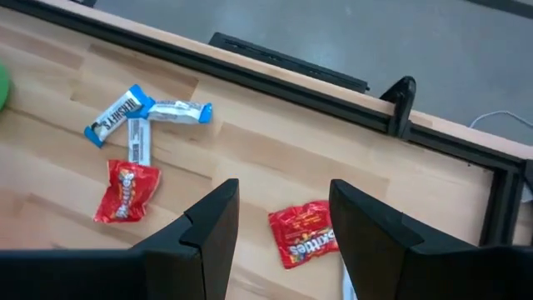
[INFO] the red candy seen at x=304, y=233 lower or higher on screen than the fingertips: lower
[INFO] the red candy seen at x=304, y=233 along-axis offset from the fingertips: 16 centimeters
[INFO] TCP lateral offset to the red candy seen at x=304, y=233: right 3 centimeters
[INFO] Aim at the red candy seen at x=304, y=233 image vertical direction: down
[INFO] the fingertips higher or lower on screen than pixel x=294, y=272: higher
